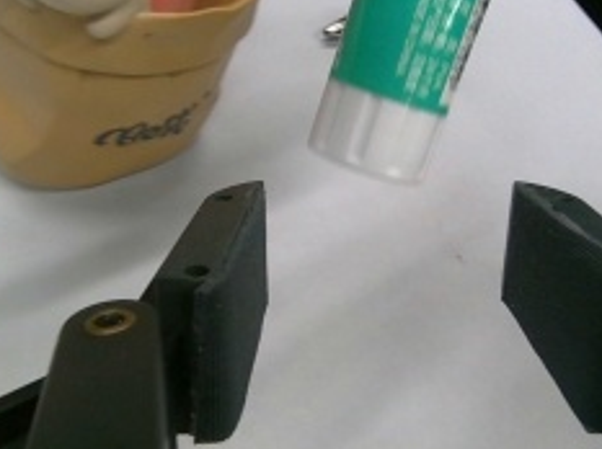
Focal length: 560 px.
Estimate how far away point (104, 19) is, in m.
0.127
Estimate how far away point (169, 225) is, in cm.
19.8
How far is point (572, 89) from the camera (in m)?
0.380
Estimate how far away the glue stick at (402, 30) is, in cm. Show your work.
Actual size ≈ 2.3 cm
Opposite edges: (348, 12), (469, 52)
Size in the image = √((469 − 348)² + (52 − 12)²) = 127 px
Distance from the camera = focal length × actual size ÷ size in the image = 560 × 2.3 ÷ 127 = 10.1 cm
